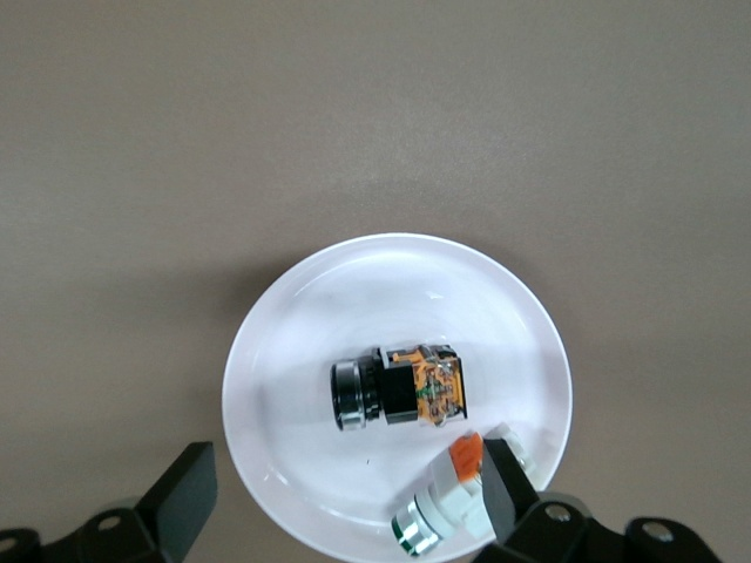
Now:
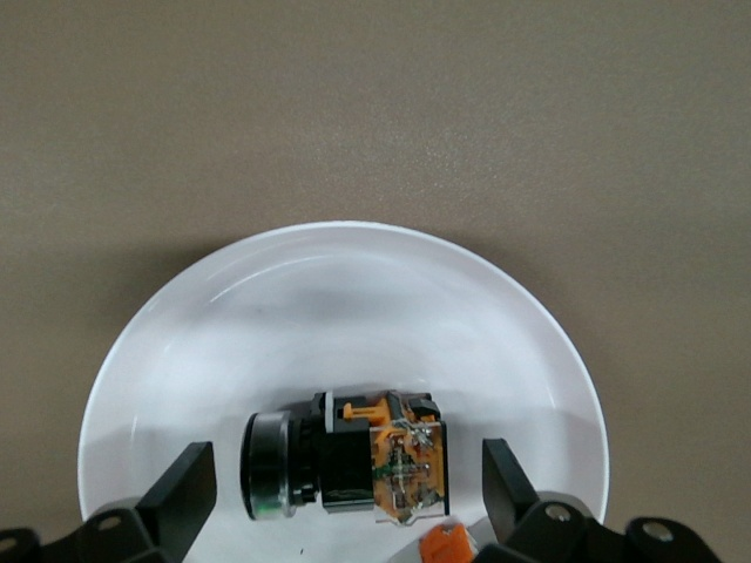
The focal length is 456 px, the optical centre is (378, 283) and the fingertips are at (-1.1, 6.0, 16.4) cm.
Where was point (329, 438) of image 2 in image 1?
[386, 373]
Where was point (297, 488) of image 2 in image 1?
[369, 407]
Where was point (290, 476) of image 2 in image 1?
[364, 400]
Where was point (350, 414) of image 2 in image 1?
[397, 359]
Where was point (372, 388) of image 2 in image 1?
[409, 344]
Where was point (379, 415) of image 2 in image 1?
[417, 358]
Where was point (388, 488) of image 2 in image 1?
[427, 403]
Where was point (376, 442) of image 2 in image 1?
[417, 373]
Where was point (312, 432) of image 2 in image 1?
[374, 371]
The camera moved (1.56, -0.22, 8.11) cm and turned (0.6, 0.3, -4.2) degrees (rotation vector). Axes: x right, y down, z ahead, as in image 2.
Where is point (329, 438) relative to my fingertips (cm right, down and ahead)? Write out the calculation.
In image 1: (386, 373)
Lens distortion: small
Corrected for the turn = (386, 373) rotated by (-0.6, -0.3, 4.2) degrees = (377, 378)
Parallax in y = 378 - 438 = -60 px
Pixels from centre = 378 - 283 = 95 px
Depth = (focal length * move down - pixels from centre * move ahead) / parallax = (456 * (-0.22) - 95 * 8.11) / (-60) = (-100.32 - 770.45) / (-60) = -870.77 / (-60) = 14.5 cm
Right of the camera = (x - centre x) * depth / focal length = (329 - 378) * 14.5 / 456 = -1.6 cm
Down from the camera = (y - centre y) * depth / focal length = (438 - 283) * 14.5 / 456 = 4.9 cm
Offset = (right, down, depth) - fingertips = (-1.6, 4.9, 14.5) - (-1.1, 6.0, 16.4) = (-0.5, -1.1, -1.9) cm
Would the fingertips close on that exact spot? maybe
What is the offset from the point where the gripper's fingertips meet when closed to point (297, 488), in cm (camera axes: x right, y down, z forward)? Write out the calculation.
In image 1: (369, 407)
Lens distortion: small
Corrected for the turn = (369, 407) rotated by (-0.6, -0.3, 4.2) degrees = (357, 411)
Parallax in y = 411 - 488 = -77 px
Pixels from centre = 411 - 283 = 128 px
Depth = (focal length * move down - pixels from centre * move ahead) / parallax = (456 * (-0.22) - 128 * 8.11) / (-77) = (-100.32 - 1038.08) / (-77) = -1138.4 / (-77) = 14.8 cm
Right of the camera = (x - centre x) * depth / focal length = (297 - 378) * 14.8 / 456 = -2.6 cm
Down from the camera = (y - centre y) * depth / focal length = (488 - 283) * 14.8 / 456 = 6.7 cm
Offset = (right, down, depth) - fingertips = (-2.6, 6.7, 14.8) - (-1.1, 6.0, 16.4) = (-1.5, 0.7, -1.6) cm
Would the fingertips close on that exact spot? yes
